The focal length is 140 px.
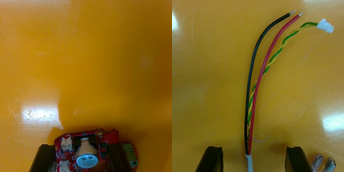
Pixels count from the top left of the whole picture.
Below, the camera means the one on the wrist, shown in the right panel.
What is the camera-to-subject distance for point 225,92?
0.304 ft

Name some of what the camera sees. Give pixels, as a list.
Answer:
- cable [251, 118]

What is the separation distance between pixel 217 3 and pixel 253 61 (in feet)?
0.122

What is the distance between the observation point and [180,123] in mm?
100

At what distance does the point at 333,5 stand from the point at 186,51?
0.088 metres

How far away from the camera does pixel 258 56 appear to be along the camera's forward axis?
0.280 ft

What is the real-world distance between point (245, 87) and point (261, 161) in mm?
64

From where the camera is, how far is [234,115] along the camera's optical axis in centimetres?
9.9

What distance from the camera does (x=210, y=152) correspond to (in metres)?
0.094

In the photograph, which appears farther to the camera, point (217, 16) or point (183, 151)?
point (183, 151)

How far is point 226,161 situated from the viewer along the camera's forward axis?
4.42 inches

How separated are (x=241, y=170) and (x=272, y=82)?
7.8cm

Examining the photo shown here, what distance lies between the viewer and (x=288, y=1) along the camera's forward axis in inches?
2.98

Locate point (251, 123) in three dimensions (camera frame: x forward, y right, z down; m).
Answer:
(0.099, -0.005, 0.026)

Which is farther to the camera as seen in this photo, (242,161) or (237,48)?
(242,161)

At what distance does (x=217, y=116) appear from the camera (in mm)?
98

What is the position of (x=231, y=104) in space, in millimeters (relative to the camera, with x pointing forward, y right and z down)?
(96, -18, 13)
